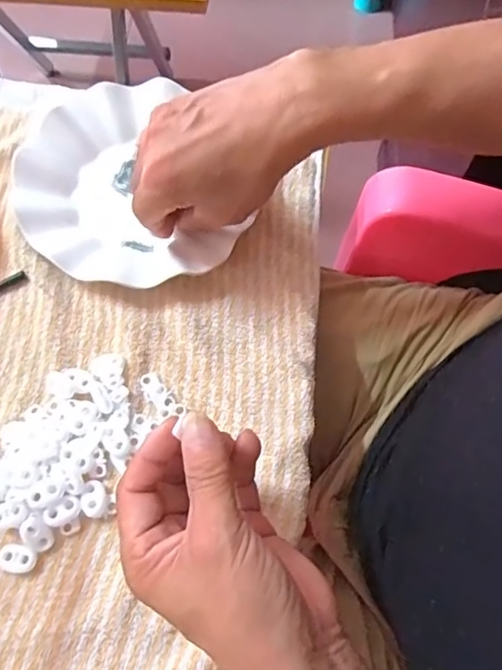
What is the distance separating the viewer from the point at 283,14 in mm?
1310

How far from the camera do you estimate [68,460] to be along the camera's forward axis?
1.080 feet

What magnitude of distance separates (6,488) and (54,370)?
0.081 m

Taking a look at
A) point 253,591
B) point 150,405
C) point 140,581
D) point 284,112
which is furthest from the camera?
point 150,405

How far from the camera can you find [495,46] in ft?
1.053

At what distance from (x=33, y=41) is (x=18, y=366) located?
3.255 feet

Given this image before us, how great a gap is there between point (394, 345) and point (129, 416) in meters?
0.210

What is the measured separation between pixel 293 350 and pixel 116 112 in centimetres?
24.7

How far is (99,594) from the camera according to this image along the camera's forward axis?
1.004ft

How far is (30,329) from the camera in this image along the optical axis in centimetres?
37.6

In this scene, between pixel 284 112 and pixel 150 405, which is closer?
pixel 284 112

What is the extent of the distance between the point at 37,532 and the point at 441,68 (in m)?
0.352

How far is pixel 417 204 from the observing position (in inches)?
17.58

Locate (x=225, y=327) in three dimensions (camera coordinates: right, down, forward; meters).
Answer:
(-0.019, -0.004, 0.381)

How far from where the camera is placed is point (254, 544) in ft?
0.768

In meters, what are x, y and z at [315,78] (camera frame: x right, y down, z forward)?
(0.035, -0.141, 0.311)

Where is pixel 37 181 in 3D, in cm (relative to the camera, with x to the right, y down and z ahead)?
(-16.1, -11.4, 40.7)

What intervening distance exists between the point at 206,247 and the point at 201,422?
157 millimetres

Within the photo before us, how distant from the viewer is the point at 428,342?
42.7cm

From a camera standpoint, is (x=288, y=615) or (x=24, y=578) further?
(x=24, y=578)

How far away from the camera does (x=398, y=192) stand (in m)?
0.445

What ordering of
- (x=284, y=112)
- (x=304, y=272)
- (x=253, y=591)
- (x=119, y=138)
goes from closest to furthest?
(x=253, y=591) < (x=284, y=112) < (x=304, y=272) < (x=119, y=138)

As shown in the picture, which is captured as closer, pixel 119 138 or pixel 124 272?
pixel 124 272
